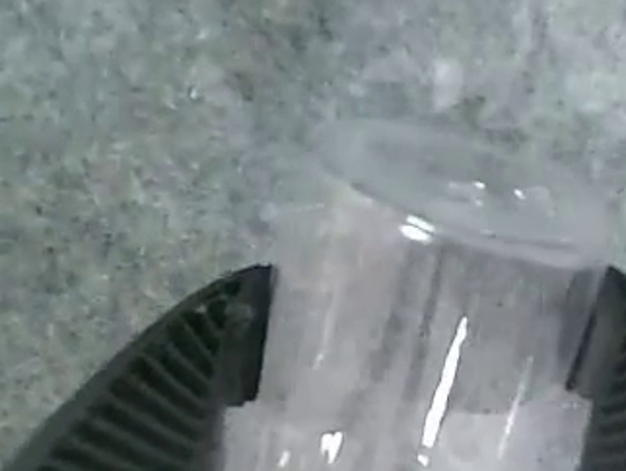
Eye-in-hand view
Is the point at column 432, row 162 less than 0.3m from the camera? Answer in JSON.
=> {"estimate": true}
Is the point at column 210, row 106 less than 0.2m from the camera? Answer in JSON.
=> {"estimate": true}
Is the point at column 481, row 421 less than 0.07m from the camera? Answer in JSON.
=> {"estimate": false}
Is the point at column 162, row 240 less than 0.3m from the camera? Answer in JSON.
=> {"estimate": true}
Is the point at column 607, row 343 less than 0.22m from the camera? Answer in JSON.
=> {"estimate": true}
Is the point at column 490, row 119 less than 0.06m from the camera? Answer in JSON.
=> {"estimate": false}
